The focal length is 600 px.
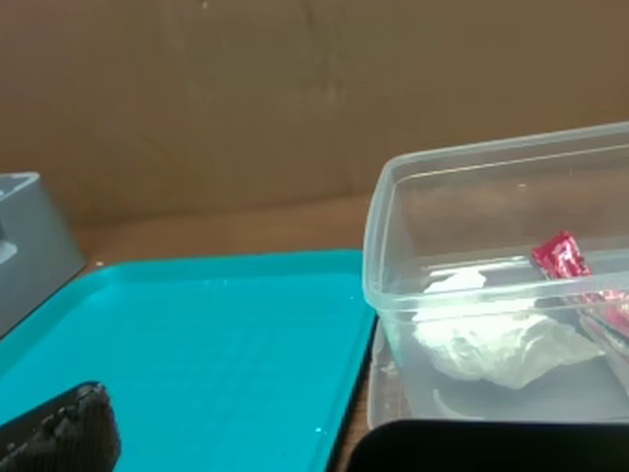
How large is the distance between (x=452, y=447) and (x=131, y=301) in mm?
347

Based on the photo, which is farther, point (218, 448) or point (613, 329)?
point (218, 448)

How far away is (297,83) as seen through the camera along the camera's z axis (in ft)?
1.987

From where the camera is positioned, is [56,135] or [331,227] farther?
[56,135]

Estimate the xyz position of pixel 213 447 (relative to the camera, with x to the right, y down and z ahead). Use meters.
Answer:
(-0.057, 0.123, 0.368)

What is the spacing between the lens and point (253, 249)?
23.39 inches

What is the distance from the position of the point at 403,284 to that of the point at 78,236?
18.02 inches

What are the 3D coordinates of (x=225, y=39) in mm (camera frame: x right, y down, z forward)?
(-86, -195, 599)

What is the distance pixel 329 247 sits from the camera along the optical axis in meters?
0.561

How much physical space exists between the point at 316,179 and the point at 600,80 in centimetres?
30.9

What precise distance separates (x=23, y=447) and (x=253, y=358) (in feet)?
1.179

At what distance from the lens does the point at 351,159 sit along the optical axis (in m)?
0.634

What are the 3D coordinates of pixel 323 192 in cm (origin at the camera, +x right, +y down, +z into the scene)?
(1.2, -4.8, 66.3)

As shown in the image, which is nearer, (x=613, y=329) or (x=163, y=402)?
(x=613, y=329)

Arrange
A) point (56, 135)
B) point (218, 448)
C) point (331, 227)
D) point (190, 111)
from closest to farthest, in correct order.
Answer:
point (218, 448)
point (331, 227)
point (190, 111)
point (56, 135)

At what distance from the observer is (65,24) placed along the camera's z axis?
633mm

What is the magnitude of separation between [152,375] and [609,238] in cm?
34.8

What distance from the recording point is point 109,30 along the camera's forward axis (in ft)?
2.044

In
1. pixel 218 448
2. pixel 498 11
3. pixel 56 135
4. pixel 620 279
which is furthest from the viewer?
pixel 56 135

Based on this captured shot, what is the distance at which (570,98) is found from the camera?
54.8cm

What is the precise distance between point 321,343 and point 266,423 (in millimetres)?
75

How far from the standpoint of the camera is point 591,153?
15.66 inches

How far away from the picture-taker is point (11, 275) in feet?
1.868
